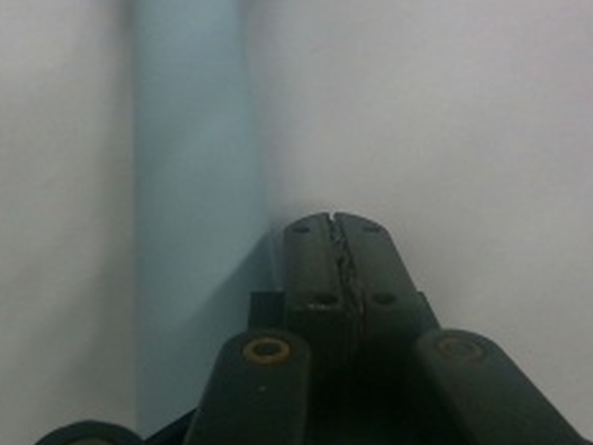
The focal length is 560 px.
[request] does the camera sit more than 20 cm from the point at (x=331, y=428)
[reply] no
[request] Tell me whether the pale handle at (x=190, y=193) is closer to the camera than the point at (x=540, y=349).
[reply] yes
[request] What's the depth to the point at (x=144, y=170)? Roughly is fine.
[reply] About 11 cm from the camera.
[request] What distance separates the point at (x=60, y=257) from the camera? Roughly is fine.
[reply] It's about 12 cm away.
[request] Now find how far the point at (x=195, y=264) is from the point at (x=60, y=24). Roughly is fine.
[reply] They're about 6 cm apart.
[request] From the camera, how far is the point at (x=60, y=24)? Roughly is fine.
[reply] About 12 cm.
